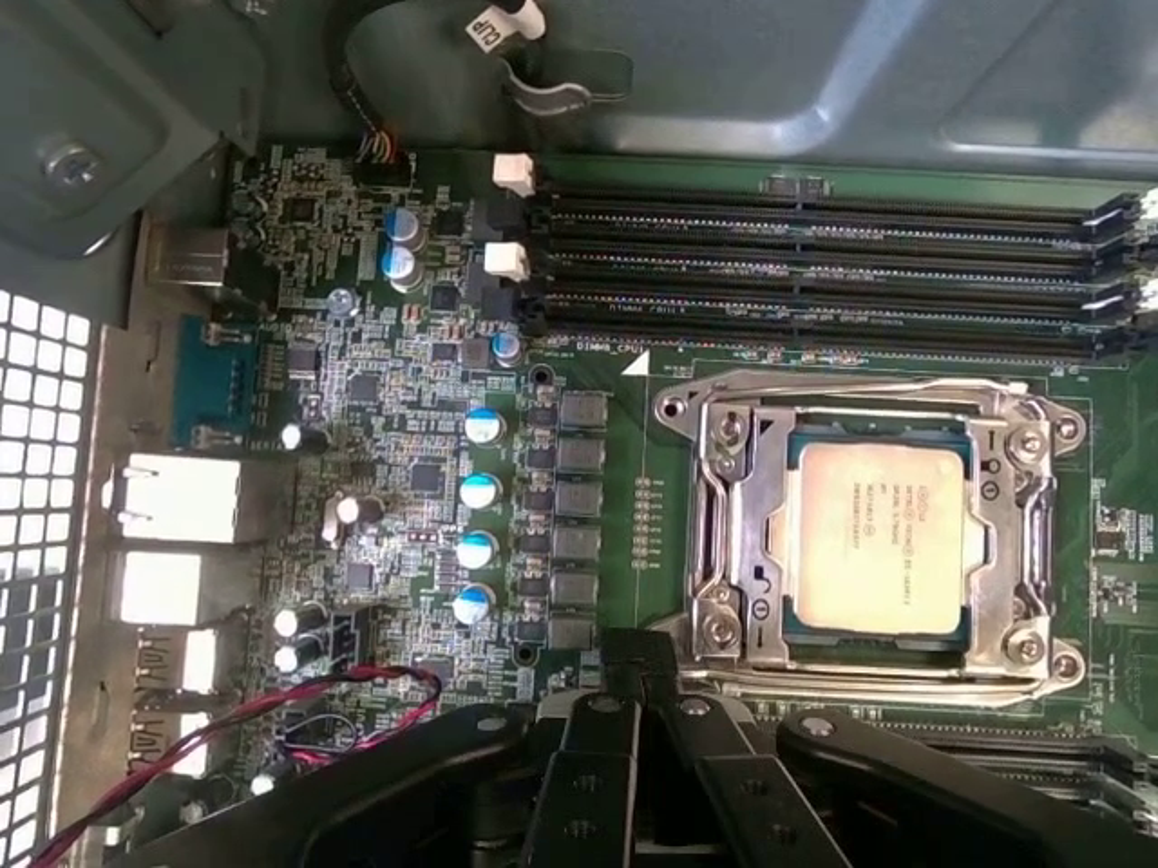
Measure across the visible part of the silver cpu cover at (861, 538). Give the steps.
Real size ≈ 8.2 cm
Edge pixels: (692, 532), (1052, 545)
Size in the image = sqrt((1052 - 692)^2 + (545 - 532)^2) = 360 px
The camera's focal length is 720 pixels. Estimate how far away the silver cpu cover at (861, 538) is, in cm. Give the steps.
Depth = focal length * real size / size in the image = 720 * 8.2 / 360 = 16.4 cm
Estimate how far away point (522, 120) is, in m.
0.165
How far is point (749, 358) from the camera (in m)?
0.170
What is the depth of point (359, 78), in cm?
14.6
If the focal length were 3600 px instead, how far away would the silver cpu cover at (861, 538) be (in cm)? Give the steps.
Depth = focal length * real size / size in the image = 3600 * 8.2 / 360 = 82.0 cm
